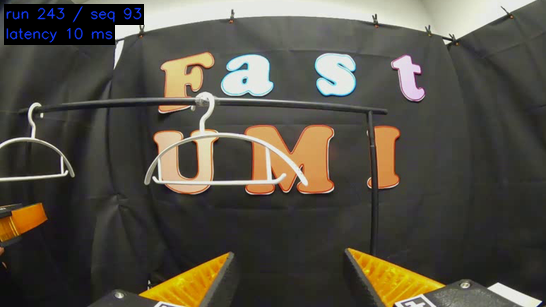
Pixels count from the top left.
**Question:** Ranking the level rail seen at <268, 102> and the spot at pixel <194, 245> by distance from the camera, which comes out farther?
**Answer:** the spot at pixel <194, 245>

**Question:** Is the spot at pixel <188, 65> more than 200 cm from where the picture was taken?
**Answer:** no

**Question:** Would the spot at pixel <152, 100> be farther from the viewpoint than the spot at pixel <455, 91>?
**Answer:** no

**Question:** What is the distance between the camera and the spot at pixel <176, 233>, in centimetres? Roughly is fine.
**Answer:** approximately 93 cm

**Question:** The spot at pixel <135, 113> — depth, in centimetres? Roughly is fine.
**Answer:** approximately 94 cm

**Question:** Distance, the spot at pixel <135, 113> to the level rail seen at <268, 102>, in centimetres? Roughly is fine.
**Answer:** approximately 82 cm

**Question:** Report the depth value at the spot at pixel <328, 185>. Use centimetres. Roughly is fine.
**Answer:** approximately 92 cm

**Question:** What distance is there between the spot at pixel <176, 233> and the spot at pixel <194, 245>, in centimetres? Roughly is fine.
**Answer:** approximately 11 cm

